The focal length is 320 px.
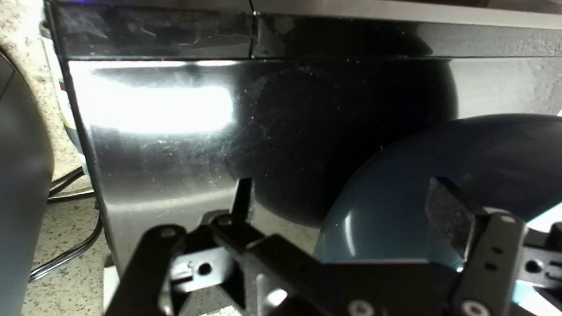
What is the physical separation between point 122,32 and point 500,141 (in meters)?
0.206

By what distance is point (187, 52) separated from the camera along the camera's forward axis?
16.7cm

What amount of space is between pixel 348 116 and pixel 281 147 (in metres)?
0.056

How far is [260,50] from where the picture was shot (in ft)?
0.596

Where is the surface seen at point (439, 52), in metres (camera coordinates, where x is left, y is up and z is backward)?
(-0.116, 0.079, -0.240)

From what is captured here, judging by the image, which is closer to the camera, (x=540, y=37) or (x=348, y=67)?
(x=348, y=67)

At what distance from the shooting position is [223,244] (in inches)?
4.11

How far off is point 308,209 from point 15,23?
37.3 centimetres

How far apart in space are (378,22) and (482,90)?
150mm

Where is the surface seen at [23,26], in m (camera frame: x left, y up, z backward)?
(0.286, 0.145, -0.356)

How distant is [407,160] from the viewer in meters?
0.208

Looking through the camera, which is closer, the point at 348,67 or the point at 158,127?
the point at 158,127

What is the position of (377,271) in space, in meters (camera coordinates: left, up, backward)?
(-0.027, -0.033, -0.092)

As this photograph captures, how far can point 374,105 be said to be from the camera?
24.5 cm

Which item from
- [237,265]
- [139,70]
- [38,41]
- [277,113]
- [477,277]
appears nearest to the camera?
[477,277]

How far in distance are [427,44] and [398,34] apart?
0.031 metres

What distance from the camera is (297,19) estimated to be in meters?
0.179

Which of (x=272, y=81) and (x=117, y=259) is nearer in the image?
(x=272, y=81)

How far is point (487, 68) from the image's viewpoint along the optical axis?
0.898 feet

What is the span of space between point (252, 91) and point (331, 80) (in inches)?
2.18

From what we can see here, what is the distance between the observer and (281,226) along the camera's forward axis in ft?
0.955

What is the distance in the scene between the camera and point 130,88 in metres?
0.166

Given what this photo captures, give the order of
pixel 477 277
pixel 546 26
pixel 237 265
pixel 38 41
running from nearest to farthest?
pixel 477 277 < pixel 237 265 < pixel 546 26 < pixel 38 41
